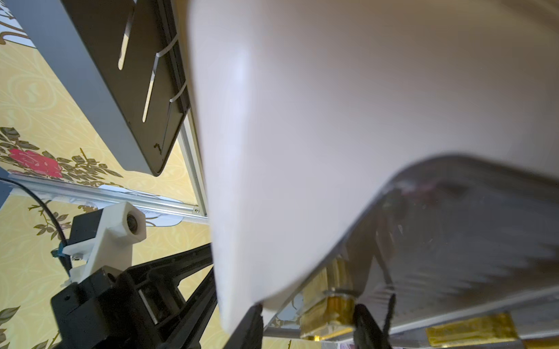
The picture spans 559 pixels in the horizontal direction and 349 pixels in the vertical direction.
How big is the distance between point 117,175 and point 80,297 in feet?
1.915

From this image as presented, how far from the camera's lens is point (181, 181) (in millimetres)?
639

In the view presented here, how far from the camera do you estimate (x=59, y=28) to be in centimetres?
15.0

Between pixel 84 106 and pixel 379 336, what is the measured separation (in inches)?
9.77

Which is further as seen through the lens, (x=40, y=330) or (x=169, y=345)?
(x=40, y=330)

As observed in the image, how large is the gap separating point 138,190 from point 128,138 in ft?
1.823

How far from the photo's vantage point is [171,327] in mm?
157

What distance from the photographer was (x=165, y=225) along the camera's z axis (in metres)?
0.762

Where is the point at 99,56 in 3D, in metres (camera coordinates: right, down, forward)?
(-0.120, -0.073, 0.172)

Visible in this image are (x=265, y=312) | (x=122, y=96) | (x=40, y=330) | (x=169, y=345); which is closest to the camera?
(x=265, y=312)

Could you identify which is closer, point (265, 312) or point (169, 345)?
point (265, 312)

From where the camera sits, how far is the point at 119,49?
19.0cm

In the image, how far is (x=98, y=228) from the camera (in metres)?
0.197

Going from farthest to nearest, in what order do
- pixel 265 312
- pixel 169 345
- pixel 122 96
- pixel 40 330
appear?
1. pixel 40 330
2. pixel 122 96
3. pixel 169 345
4. pixel 265 312

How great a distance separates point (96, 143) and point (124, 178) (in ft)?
0.419

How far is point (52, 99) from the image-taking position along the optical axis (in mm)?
456

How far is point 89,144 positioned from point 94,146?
0.033ft

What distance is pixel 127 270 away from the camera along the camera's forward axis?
0.168 m

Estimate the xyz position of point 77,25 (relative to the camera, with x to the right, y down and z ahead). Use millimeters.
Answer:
(-116, -81, 151)

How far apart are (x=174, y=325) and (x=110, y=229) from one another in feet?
0.304

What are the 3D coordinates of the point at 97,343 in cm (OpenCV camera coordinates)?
(-10.4, 9.1, 13.8)

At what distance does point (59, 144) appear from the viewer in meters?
0.570

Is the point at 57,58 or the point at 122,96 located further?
the point at 122,96
